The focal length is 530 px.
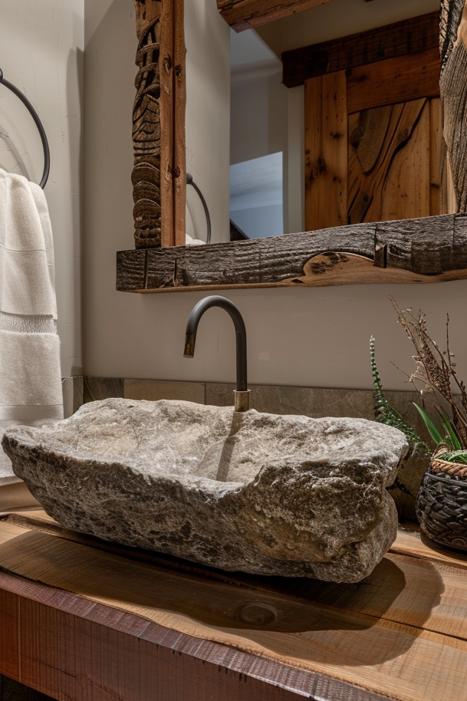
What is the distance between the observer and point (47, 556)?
0.83 m

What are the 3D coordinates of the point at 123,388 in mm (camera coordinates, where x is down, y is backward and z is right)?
(97, -1333, -281)

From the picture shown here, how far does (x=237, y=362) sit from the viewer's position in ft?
3.31

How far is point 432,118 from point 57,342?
0.88 metres

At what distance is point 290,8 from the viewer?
1.15m

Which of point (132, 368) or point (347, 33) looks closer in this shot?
point (347, 33)

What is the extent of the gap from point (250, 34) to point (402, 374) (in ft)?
2.72

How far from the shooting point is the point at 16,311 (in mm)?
1083

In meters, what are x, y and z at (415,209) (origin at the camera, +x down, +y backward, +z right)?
(-0.26, -1.01, 0.34)

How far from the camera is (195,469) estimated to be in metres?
0.95

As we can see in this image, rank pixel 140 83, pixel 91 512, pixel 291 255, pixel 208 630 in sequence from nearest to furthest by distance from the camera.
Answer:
pixel 208 630, pixel 91 512, pixel 291 255, pixel 140 83

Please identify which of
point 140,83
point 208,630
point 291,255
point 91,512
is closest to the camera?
point 208,630

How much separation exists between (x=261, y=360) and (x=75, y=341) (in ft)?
1.75

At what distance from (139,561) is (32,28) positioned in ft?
4.08

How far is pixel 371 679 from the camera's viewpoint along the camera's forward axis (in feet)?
1.78

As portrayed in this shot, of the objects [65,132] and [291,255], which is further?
[65,132]

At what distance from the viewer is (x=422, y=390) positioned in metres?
0.97

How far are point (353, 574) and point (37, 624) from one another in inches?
16.6

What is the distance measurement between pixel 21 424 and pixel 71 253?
0.51 m

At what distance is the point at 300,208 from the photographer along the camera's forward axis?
1105mm

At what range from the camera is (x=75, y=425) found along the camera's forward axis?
0.98 meters

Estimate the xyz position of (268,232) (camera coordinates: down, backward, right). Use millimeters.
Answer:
(-253, -1142, 72)

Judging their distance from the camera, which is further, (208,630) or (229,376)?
(229,376)
